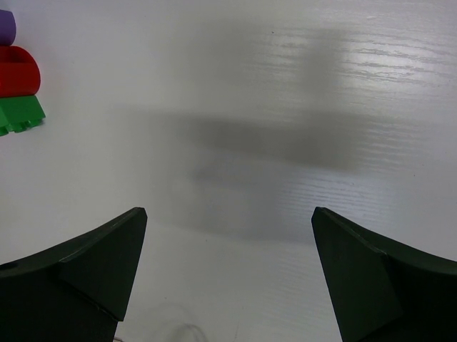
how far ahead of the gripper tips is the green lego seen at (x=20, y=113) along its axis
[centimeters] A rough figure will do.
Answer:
9
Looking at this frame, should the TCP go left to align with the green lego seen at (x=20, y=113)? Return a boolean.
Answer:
true
